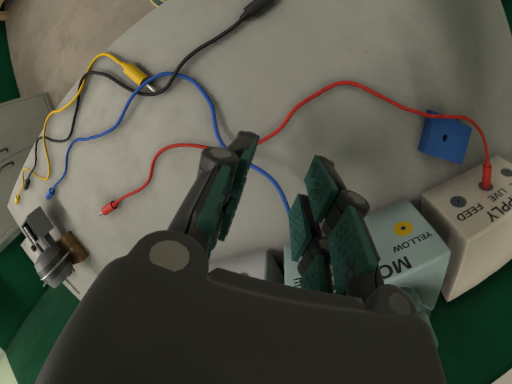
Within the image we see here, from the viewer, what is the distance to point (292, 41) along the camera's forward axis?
0.161m

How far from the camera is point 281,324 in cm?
3.1

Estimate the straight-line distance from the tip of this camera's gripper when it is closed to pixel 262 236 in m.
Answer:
0.145

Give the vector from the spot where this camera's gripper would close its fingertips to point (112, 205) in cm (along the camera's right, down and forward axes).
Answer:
(-20.7, 1.9, 12.1)

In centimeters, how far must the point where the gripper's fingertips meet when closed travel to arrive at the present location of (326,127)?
10.8

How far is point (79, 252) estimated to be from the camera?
30.7 centimetres

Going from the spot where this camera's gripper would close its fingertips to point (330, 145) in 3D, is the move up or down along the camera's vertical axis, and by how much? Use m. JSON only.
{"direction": "up", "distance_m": 0.046}

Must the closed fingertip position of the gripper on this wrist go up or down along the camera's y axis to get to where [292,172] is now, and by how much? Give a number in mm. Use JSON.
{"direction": "up", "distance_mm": 20}

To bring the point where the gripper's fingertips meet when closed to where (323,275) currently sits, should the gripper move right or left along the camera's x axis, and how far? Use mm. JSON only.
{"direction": "right", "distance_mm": 19}

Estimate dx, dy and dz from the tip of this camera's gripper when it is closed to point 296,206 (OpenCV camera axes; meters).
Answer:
(0.016, 0.010, 0.012)

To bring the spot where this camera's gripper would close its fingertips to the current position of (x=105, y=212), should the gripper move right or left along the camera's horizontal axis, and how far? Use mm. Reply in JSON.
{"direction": "left", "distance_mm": 224}

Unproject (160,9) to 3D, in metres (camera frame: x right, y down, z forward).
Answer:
(-0.096, -0.183, 0.147)

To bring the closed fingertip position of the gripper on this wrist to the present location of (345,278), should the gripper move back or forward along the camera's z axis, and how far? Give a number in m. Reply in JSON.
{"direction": "back", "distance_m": 0.064}

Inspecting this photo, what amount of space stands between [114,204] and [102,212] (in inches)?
1.23

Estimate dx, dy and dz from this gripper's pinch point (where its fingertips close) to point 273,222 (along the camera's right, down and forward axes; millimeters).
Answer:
(9, 36, 123)

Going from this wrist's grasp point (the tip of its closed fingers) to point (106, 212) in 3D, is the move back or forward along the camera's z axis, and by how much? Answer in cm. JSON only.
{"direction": "forward", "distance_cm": 12.6}

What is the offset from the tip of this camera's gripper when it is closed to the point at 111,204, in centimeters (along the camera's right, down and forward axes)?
(-20.8, 1.7, 12.1)

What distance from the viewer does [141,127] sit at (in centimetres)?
20.9

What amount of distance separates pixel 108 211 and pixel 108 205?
0.033 feet
